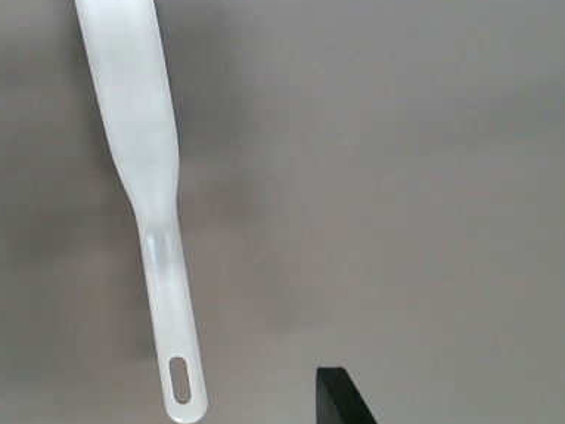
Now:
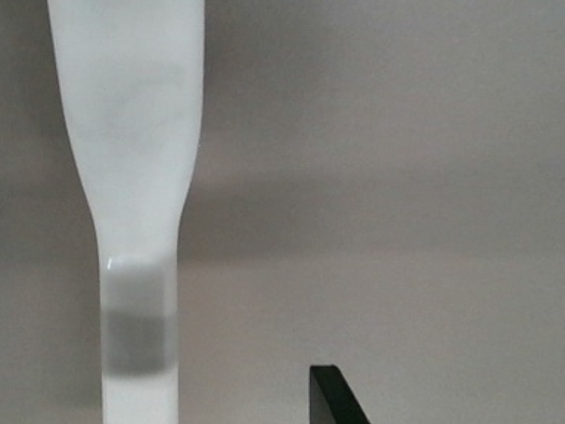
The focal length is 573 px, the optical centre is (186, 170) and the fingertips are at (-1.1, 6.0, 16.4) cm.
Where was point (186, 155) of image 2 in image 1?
[173, 163]
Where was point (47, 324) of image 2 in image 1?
[113, 299]
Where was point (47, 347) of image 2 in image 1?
[115, 316]
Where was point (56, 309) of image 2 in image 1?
[117, 288]
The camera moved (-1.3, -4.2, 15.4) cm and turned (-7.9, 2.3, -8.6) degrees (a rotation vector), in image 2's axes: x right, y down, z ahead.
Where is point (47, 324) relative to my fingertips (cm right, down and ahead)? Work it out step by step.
Same point in image 1: (113, 299)
Lens distortion: small
Without the rotation = (113, 299) rotated by (7.9, -2.3, 8.6) degrees = (79, 205)
Shift in y = 205 - 324 = -119 px
Pixels from centre = 205 - 170 = 35 px
Depth = (focal length · move down - pixels from centre · move ahead) / shift = (573 · (-4.2) - 35 · 15.4) / (-119) = (-2406.6 - 539) / (-119) = -2945.6 / (-119) = 24.8 cm
Right of the camera = (x - centre x) · depth / focal length = (47 - 186) · 24.8 / 573 = -6.0 cm
Down from the camera = (y - centre y) · depth / focal length = (324 - 170) · 24.8 / 573 = 6.7 cm
From the fingertips = (right, down, depth) - fingertips = (-6.0, 6.7, 24.8) - (-1.1, 6.0, 16.4) = (-4.9, 0.7, 8.4) cm
Is that point where the fingertips would close? no
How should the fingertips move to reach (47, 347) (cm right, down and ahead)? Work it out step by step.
Same point in image 1: (115, 316)
Lens distortion: small
Without the rotation = (115, 316) rotated by (7.9, -2.3, 8.6) degrees = (79, 222)
Shift in y = 222 - 347 = -125 px
Pixels from centre = 222 - 170 = 52 px
Depth = (focal length · move down - pixels from centre · move ahead) / shift = (573 · (-4.2) - 52 · 15.4) / (-125) = (-2406.6 - 800.8) / (-125) = -3207.4 / (-125) = 25.7 cm
Right of the camera = (x - centre x) · depth / focal length = (47 - 186) · 25.7 / 573 = -6.2 cm
Down from the camera = (y - centre y) · depth / focal length = (347 - 170) · 25.7 / 573 = 7.9 cm
From the fingertips = (right, down, depth) - fingertips = (-6.2, 7.9, 25.7) - (-1.1, 6.0, 16.4) = (-5.1, 1.9, 9.3) cm
Is that point where the fingertips would close? no
